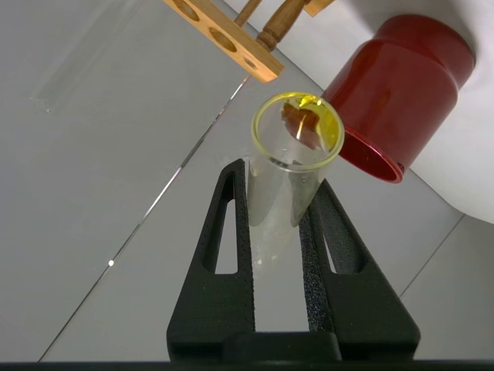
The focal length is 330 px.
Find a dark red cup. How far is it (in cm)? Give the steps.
Location: (391, 90)
Edge pixels: (350, 59), (440, 124)
Span in the image = sqrt((440 - 350)^2 + (124 - 59)^2) = 111 px
Actual span ≈ 7.3 cm
Depth = focal length * actual span / span in the image = 330 * 7.3 / 111 = 21.7 cm
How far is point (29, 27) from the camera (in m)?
0.374
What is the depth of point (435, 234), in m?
0.537
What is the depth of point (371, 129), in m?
0.201
